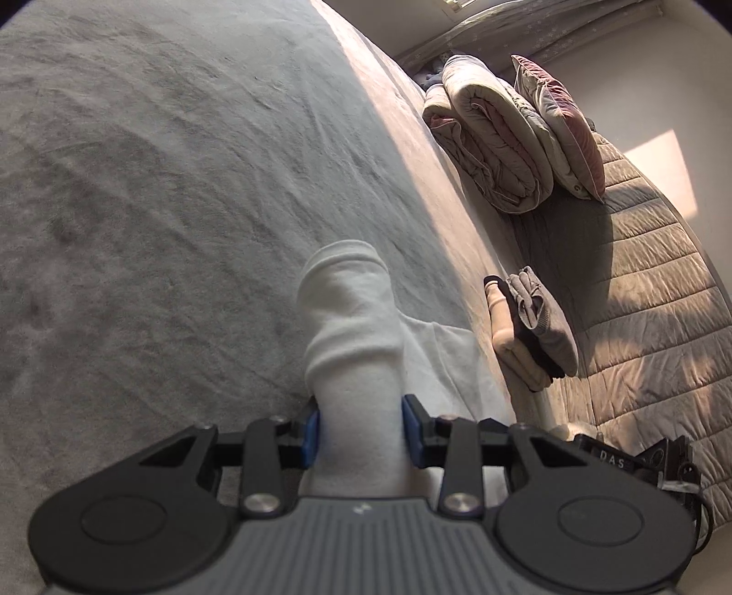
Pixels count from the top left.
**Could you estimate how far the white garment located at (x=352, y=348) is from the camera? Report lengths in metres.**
around 0.143 metres

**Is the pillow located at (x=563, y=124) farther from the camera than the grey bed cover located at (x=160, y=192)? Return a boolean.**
true

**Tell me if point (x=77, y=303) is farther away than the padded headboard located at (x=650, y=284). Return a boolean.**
false

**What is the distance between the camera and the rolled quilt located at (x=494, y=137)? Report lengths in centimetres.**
around 90.0 centimetres

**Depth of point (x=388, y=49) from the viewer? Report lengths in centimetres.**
around 180.6 centimetres

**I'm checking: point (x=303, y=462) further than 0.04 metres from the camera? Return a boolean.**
true

